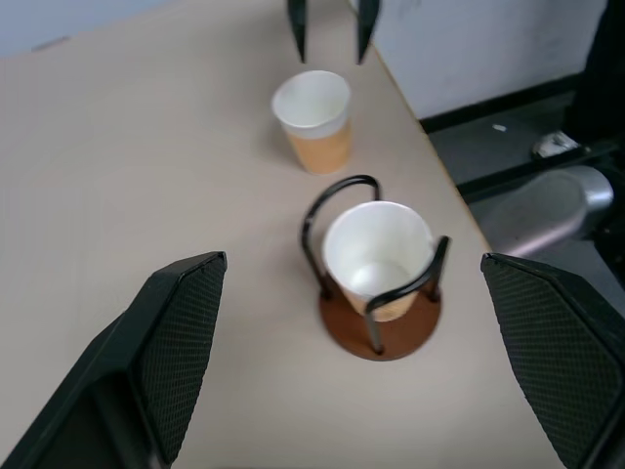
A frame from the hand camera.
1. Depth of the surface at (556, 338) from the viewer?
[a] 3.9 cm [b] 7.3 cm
b
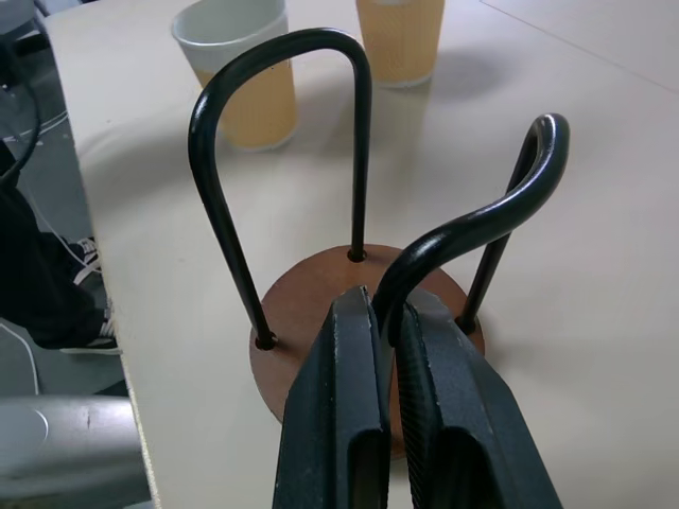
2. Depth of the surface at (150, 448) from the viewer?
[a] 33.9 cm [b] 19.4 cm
b
